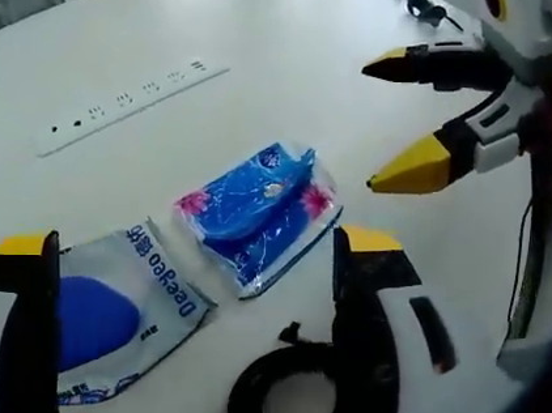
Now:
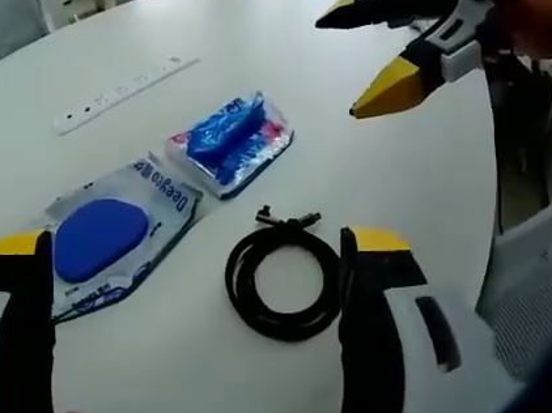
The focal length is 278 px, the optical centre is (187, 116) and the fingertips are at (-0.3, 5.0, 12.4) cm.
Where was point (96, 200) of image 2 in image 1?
[75, 277]
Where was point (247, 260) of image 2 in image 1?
[255, 391]
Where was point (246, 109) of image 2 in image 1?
[288, 168]
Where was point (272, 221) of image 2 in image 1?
[298, 342]
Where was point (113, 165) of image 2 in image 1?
[101, 222]
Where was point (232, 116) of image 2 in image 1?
[267, 174]
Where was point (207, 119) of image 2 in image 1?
[233, 171]
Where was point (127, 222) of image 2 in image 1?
[113, 316]
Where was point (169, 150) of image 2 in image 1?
[176, 218]
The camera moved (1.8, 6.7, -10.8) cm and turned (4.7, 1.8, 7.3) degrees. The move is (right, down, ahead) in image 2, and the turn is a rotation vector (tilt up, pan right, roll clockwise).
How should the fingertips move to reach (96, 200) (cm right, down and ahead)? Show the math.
Match in image 1: (75, 277)
Lens distortion: too large to triangulate
Estimated depth ≈ 28.1 cm
Right of the camera ≈ -9.9 cm
Down from the camera ≈ 9.1 cm
From the fingertips = (right, down, depth) − fingertips = (-9.9, 9.1, 28.1) − (-0.3, 5.0, 12.4) = (-9.6, 4.1, 15.7) cm
Between the fingers? no
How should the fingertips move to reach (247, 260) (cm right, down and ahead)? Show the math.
Match in image 1: (255, 391)
Lens distortion: too large to triangulate
Estimated depth ≈ 21.5 cm
Right of the camera ≈ 5.3 cm
Down from the camera ≈ 12.6 cm
From the fingertips = (right, down, depth) − fingertips = (5.3, 12.6, 21.5) − (-0.3, 5.0, 12.4) = (5.6, 7.6, 9.1) cm
Between the fingers? no
